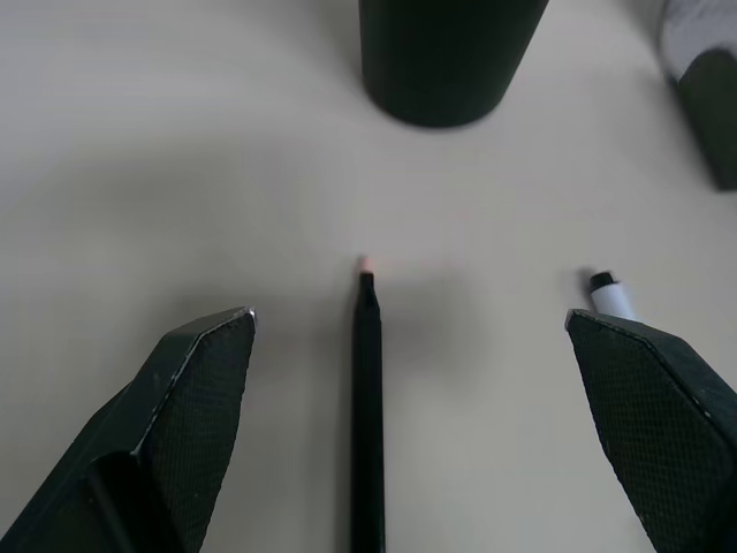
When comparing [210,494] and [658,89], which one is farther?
[658,89]

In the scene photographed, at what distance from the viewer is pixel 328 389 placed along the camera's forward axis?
13.3cm

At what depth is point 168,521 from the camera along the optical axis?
0.06 metres

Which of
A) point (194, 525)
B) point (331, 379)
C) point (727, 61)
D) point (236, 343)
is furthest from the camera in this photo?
point (727, 61)

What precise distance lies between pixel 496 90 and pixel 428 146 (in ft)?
0.11

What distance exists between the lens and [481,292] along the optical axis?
0.15 meters

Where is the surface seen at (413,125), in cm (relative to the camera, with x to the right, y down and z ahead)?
(1.8, -6.1, 17.7)

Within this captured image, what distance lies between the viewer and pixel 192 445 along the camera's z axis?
6.9cm

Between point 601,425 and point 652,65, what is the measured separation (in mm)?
181

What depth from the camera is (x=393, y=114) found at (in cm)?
17.9

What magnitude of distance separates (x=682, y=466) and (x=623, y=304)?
0.288 feet

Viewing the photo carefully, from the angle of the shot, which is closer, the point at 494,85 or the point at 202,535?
the point at 202,535

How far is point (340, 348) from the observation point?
139mm

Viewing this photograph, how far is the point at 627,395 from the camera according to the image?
0.08 m

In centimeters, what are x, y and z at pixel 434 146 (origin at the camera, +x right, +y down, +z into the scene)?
(2.5, -5.1, 17.4)

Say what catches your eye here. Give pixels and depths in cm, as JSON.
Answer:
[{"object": "red-and-black marker", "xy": [365, 403], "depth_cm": 12.9}]

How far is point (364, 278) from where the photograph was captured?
0.481 feet
